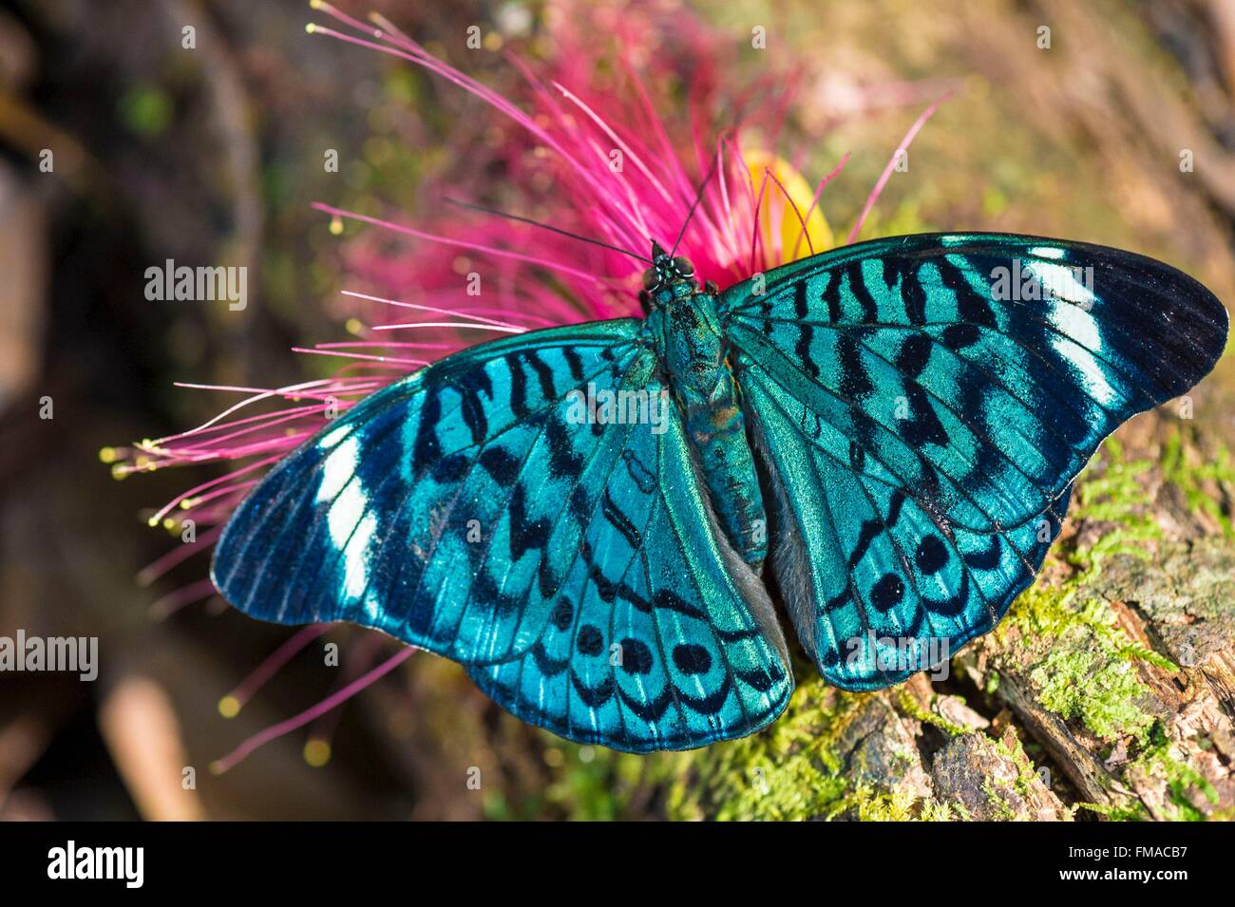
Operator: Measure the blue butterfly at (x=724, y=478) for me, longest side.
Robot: Roughly 2.7 in
